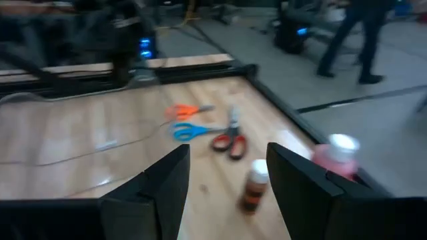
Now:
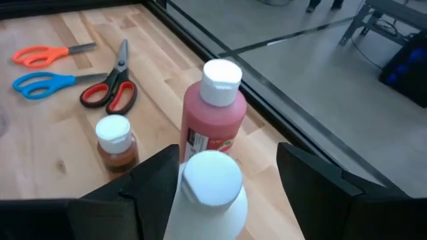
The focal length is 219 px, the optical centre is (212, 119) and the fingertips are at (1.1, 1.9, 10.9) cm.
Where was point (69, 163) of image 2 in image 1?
[210, 188]
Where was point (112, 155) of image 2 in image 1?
[257, 184]
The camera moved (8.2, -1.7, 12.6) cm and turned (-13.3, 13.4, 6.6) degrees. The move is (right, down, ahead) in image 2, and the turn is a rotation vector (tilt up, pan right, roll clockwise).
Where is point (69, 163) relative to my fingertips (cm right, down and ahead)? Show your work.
In image 1: (210, 188)
Lens distortion: small
Corrected for the turn = (210, 188) rotated by (13.3, -13.4, -6.6) degrees = (164, 139)
Shift in x = 164 - 69 = 95 px
Pixels from centre = 164 - 212 = -48 px
Depth = (focal length * move right - pixels from centre * move ahead) / shift = (219 * 8.2 - (-48) * 12.6) / 95 = (1795.8 - (-604.8)) / 95 = 2400.6 / 95 = 25.3 cm
Right of the camera ~ -16.8 cm
Down from the camera ~ 5.2 cm
Offset = (right, down, depth) - fingertips = (-16.8, 5.2, 25.3) - (1.1, 1.9, 10.9) = (-17.9, 3.3, 14.4) cm
If I closed now, would that point be between the fingertips? no
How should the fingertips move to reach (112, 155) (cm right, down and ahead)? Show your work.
In image 1: (257, 184)
Lens distortion: small
Corrected for the turn = (257, 184) rotated by (13.3, -13.4, -6.6) degrees = (208, 128)
Shift in x = 208 - 112 = 96 px
Pixels from centre = 208 - 212 = -4 px
Depth = (focal length * move right - pixels from centre * move ahead) / shift = (219 * 8.2 - (-4) * 12.6) / 96 = (1795.8 - (-50.4)) / 96 = 1846.2 / 96 = 19.2 cm
Right of the camera = (x - centre x) * depth / focal length = (112 - 212) * 19.2 / 219 = -8.8 cm
Down from the camera = (y - centre y) * depth / focal length = (155 - 119) * 19.2 / 219 = 3.2 cm
Offset = (right, down, depth) - fingertips = (-8.8, 3.2, 19.2) - (1.1, 1.9, 10.9) = (-9.9, 1.3, 8.3) cm
If I closed now, would that point be between the fingertips? no
